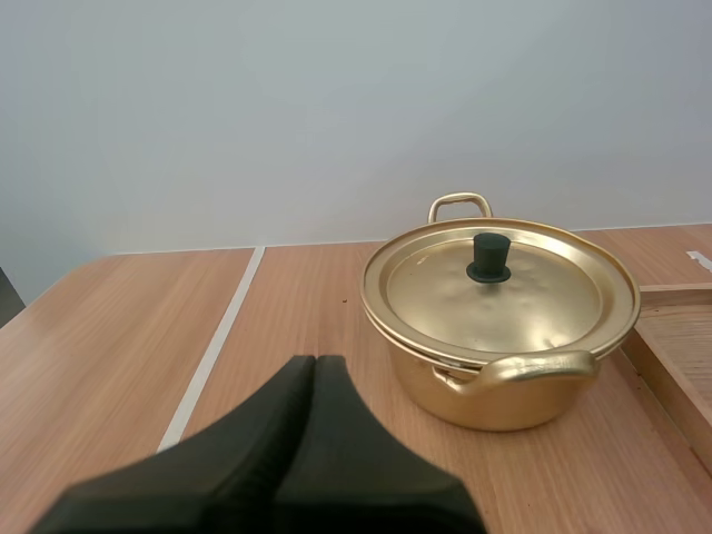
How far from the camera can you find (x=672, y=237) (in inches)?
17.84

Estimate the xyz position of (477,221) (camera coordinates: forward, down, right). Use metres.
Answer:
(0.349, -0.036, 0.092)

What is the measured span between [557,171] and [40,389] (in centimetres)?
50.5

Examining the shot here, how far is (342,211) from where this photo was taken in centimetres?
48.4

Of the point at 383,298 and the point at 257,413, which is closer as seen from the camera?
the point at 257,413

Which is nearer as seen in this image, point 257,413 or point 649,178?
point 257,413

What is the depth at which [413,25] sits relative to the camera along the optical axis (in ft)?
1.262

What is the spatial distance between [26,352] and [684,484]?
0.483m

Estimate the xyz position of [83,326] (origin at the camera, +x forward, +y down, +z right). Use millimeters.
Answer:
(395, 56, -258)

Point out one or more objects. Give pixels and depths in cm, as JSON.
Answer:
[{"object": "light wooden table", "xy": [121, 334], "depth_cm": 38.0}, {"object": "round gold-coloured metal pot", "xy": [490, 391], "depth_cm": 20.2}]

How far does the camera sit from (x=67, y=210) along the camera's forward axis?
0.494 meters

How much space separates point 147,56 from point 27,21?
0.348ft

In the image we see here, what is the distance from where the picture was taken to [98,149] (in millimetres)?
454

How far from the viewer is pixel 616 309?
242 mm

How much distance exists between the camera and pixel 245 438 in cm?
7.1

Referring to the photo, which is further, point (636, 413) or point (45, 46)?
point (45, 46)

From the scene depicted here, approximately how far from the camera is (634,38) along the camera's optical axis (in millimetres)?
386

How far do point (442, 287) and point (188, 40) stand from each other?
1.084ft
